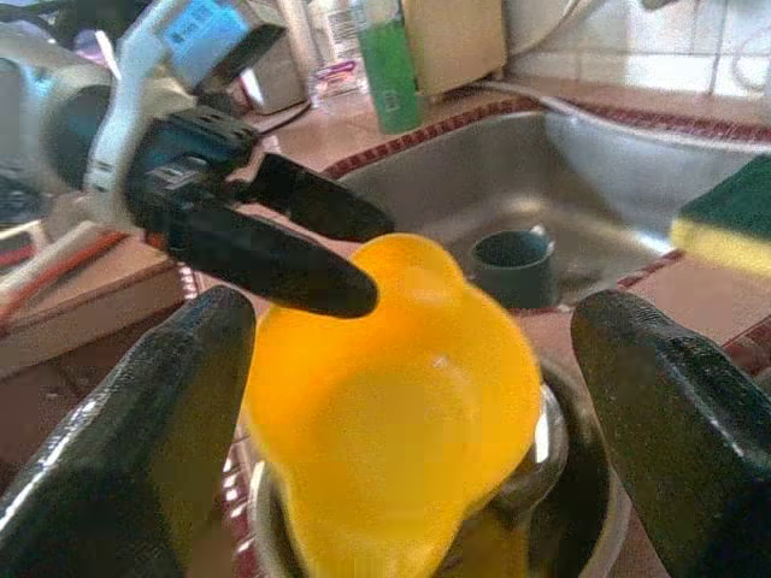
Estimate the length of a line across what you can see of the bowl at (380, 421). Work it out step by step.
Actual size ≈ 10.4 cm
Edges: (280, 488), (520, 328)
Size in pixels = sqrt((520 - 280)^2 + (488 - 328)^2) = 288 px
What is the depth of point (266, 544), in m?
0.199
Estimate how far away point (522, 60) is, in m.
0.734
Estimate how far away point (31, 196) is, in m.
0.217
